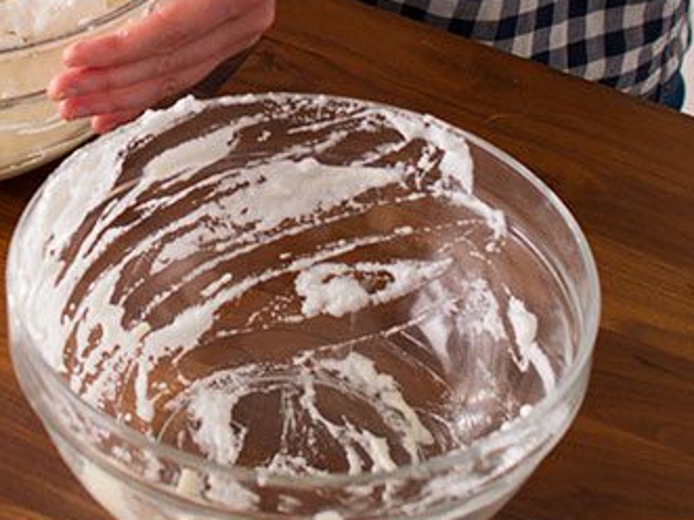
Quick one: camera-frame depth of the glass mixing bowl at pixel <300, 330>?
It's 132.4cm away.

